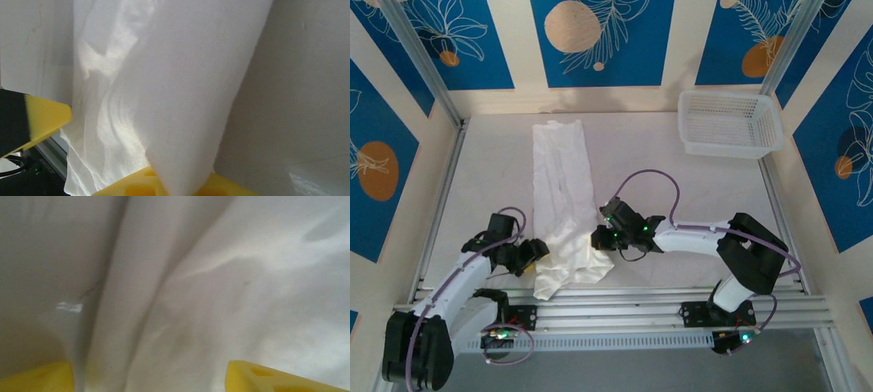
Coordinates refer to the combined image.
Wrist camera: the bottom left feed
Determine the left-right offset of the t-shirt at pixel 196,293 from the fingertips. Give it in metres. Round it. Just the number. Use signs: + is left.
-0.02

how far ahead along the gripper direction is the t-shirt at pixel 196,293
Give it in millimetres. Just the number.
27

